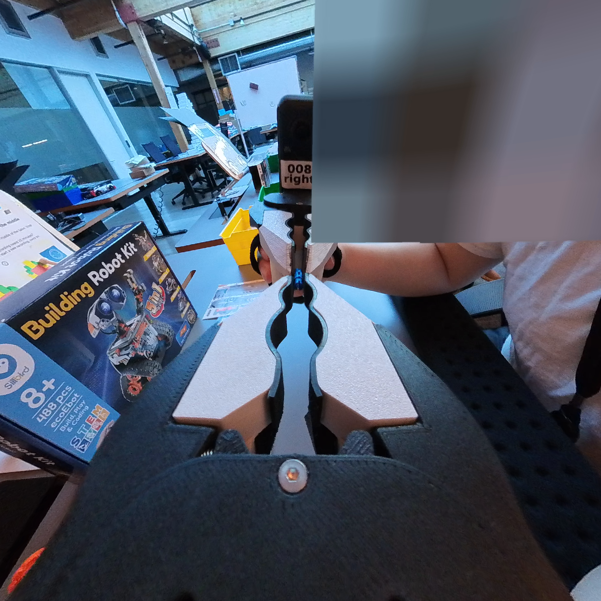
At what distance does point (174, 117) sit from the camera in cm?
122.0

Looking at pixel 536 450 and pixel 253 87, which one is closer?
pixel 536 450

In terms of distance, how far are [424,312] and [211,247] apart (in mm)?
724

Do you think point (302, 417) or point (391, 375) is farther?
point (302, 417)

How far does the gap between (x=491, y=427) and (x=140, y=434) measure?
0.33 meters

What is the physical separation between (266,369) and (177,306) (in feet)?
1.56

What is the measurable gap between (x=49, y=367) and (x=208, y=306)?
337 mm

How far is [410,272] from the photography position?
389 millimetres

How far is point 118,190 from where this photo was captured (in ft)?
7.47

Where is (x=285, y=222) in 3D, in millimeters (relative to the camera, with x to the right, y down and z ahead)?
(-12, -63, 203)

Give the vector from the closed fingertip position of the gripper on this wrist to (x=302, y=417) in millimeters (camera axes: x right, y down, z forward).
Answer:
(3, 171, 186)

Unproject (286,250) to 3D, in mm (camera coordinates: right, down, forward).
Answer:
(-9, -32, 165)

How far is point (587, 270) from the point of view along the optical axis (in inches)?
8.88

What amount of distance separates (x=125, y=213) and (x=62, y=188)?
323.7cm

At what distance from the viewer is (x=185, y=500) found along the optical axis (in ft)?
0.15

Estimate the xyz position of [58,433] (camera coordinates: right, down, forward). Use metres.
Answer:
(-0.254, 0.139, 0.265)

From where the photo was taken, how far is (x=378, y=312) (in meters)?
0.46

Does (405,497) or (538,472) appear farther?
(538,472)

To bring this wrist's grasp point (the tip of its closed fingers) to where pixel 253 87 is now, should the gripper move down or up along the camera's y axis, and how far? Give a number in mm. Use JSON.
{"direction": "up", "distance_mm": 2724}

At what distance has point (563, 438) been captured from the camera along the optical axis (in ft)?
0.81

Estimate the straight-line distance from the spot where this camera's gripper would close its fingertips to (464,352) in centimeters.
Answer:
30.6

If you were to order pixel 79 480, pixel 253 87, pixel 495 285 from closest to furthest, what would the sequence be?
pixel 79 480, pixel 495 285, pixel 253 87

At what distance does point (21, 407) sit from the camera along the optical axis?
0.779 ft

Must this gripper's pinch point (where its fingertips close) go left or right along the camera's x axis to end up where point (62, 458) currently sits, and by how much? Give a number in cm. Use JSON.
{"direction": "left", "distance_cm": 25.2}

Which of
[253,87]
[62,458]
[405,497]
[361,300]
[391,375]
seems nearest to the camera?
[405,497]

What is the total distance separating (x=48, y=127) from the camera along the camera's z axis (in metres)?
4.21
